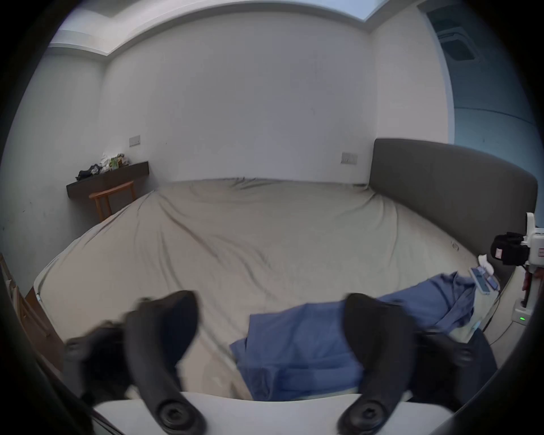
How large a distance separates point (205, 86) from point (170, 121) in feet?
1.527

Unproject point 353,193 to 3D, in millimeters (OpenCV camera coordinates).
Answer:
(624, -191, 1133)

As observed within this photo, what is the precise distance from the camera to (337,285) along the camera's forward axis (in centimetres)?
34.9

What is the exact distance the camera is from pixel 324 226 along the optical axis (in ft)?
2.063

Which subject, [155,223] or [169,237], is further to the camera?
[155,223]

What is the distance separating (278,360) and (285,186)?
1.127 metres

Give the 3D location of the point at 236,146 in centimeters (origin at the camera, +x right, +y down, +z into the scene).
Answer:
(-31.5, -63.1, 130.0)

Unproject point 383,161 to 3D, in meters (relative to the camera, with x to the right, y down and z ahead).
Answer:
(0.983, -0.507, 1.147)

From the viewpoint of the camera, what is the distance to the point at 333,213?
2.488 feet

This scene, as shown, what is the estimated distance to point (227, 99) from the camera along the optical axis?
111.4cm

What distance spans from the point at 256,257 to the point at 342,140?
1.377 m

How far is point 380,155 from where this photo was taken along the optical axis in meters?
1.182

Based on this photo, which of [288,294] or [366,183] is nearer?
[288,294]

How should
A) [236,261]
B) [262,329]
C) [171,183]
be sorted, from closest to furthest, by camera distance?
[262,329] < [236,261] < [171,183]

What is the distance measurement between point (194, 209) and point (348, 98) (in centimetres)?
157.4

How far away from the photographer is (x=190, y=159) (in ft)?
4.332

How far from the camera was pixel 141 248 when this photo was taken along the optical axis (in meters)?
0.427

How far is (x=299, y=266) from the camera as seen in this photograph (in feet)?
1.355

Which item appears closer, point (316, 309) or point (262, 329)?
point (262, 329)

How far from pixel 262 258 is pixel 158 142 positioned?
1.590 meters

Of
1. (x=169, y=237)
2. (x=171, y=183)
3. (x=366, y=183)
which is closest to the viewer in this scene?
(x=169, y=237)

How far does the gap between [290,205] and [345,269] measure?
19.30 inches

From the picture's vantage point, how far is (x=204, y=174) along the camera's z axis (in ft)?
4.568
